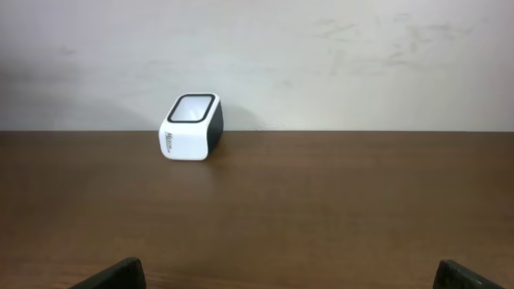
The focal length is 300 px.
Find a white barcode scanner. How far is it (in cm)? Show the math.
Location: (191, 130)
Edge pixels: (160, 127), (223, 127)
Size in the image = 223 - 160 = 63 px
Physical size ≈ 11.7 cm
Distance = focal length × physical size / size in the image = 300 × 11.7 / 63 = 55.7 cm
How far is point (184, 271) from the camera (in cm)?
31.6
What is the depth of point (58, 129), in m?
0.71
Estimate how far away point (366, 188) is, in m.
0.43
